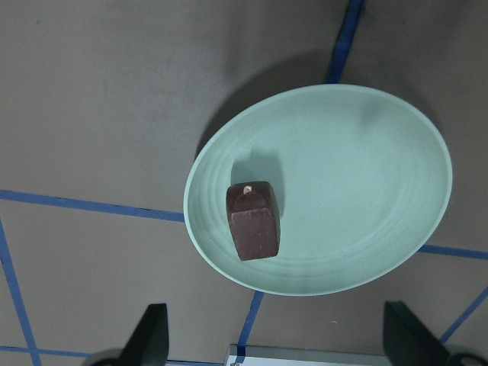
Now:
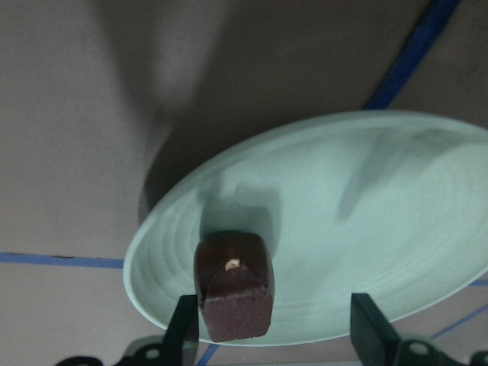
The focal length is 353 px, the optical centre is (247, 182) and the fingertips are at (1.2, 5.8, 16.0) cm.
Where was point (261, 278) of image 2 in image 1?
[267, 200]
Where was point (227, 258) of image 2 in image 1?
[244, 186]
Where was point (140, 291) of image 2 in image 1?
[194, 227]
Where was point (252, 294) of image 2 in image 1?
[260, 210]
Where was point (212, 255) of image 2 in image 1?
[236, 189]
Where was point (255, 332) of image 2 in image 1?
[266, 248]
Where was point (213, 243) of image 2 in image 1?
[238, 185]
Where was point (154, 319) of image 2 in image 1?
[204, 254]
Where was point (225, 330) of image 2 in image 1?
[246, 244]
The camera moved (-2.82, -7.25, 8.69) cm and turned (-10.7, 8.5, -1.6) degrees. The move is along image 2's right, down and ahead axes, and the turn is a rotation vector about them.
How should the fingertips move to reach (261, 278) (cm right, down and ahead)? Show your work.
Match in image 1: (267, 200)
Lens distortion: small
Without the rotation = (267, 200) rotated by (10.7, -8.5, 1.6) degrees = (215, 133)
Disparity in y = 133 − 278 = -145 px
Pixels from centre = 133 − 182 = -49 px
Depth = (focal length × move down − pixels from centre × move ahead) / disparity = (353 × (-7.25) − (-49) × 8.69) / (-145) = (-2559.25 − (-425.81)) / (-145) = -2133.44 / (-145) = 14.7 cm
Right of the camera = (x − centre x) × depth / focal length = (261 − 247) × 14.7 / 353 = 0.6 cm
Down from the camera = (y − centre y) × depth / focal length = (278 − 182) × 14.7 / 353 = 4.0 cm
From the fingertips = (right, down, depth) − fingertips = (0.6, 4.0, 14.7) − (1.2, 5.8, 16.0) = (-0.6, -1.8, -1.3) cm
Between the fingers? no
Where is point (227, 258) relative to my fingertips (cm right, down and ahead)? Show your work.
Match in image 1: (244, 186)
Lens distortion: small
Without the rotation = (244, 186) rotated by (10.7, -8.5, 1.6) degrees = (191, 118)
Disparity in y = 118 − 258 = -140 px
Pixels from centre = 118 − 182 = -64 px
Depth = (focal length × move down − pixels from centre × move ahead) / disparity = (353 × (-7.25) − (-64) × 8.69) / (-140) = (-2559.25 − (-556.16)) / (-140) = -2003.09 / (-140) = 14.3 cm
Right of the camera = (x − centre x) × depth / focal length = (227 − 247) × 14.3 / 353 = -0.8 cm
Down from the camera = (y − centre y) × depth / focal length = (258 − 182) × 14.3 / 353 = 3.1 cm
From the fingertips = (right, down, depth) − fingertips = (-0.8, 3.1, 14.3) − (1.2, 5.8, 16.0) = (-2.0, -2.7, -1.7) cm
Between the fingers? no
